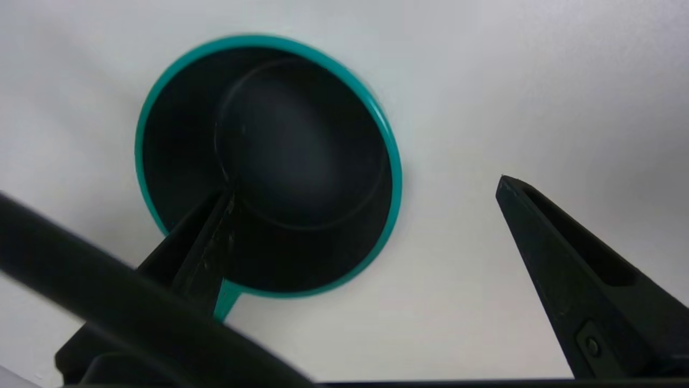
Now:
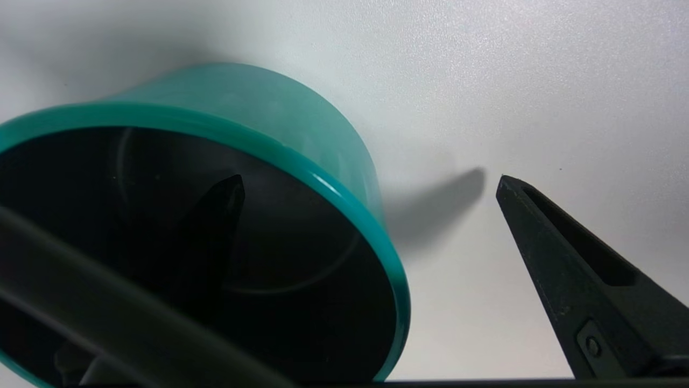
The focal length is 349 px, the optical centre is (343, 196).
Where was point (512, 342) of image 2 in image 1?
[507, 304]
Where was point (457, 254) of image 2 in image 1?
[456, 209]
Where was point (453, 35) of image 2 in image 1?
[448, 38]
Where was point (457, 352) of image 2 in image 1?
[459, 311]
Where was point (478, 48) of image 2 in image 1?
[465, 47]
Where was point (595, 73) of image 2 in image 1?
[549, 66]
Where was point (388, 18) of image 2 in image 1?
[405, 26]
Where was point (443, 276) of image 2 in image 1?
[445, 230]
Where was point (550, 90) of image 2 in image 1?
[518, 77]
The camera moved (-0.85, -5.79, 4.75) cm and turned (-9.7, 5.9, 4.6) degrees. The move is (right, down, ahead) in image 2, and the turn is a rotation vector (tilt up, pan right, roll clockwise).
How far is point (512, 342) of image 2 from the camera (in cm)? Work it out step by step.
In image 1: (507, 304)
Lens distortion: small
With the camera's turn undone = (507, 304) rotated by (9.7, -5.9, -4.6) degrees = (466, 228)
Shift in y = 228 − 342 = -114 px
Pixels from centre = 228 − 196 = 32 px
Depth = (focal length × move down − pixels from centre × move ahead) ÷ shift = (349 × (-5.79) − 32 × 4.75) ÷ (-114) = (-2020.71 − 152) ÷ (-114) = -2172.71 ÷ (-114) = 19.1 cm
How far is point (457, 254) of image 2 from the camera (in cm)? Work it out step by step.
In image 1: (456, 209)
Lens distortion: small
With the camera's turn undone = (456, 209) rotated by (9.7, -5.9, -4.6) degrees = (417, 143)
Shift in y = 143 − 254 = -111 px
Pixels from centre = 143 − 196 = -53 px
Depth = (focal length × move down − pixels from centre × move ahead) ÷ shift = (349 × (-5.79) − (-53) × 4.75) ÷ (-111) = (-2020.71 − (-251.75)) ÷ (-111) = -1768.96 ÷ (-111) = 15.9 cm
